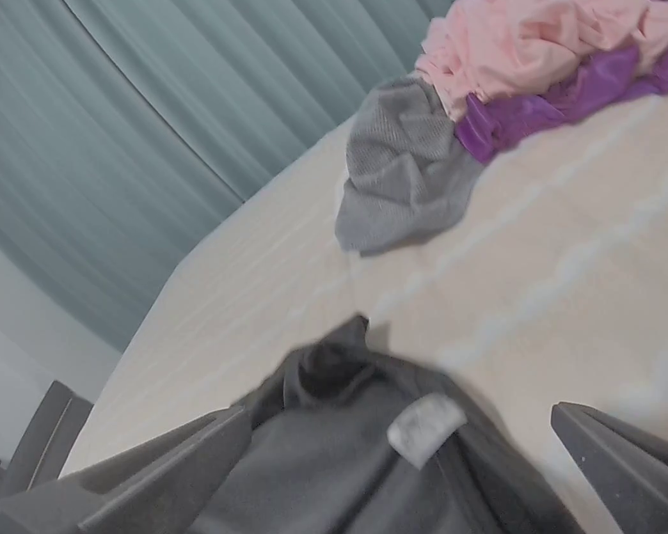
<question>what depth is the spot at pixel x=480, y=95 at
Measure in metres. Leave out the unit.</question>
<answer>0.252</answer>
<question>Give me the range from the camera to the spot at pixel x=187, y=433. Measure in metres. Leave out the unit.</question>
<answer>0.078</answer>
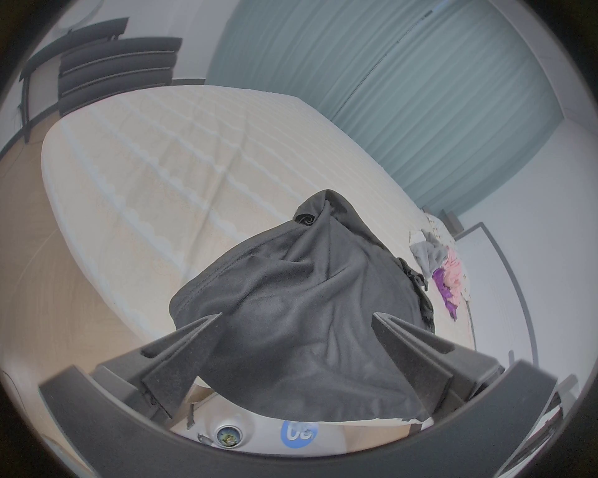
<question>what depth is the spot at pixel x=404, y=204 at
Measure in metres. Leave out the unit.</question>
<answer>0.878</answer>
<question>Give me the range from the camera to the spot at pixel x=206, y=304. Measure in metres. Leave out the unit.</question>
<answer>0.134</answer>
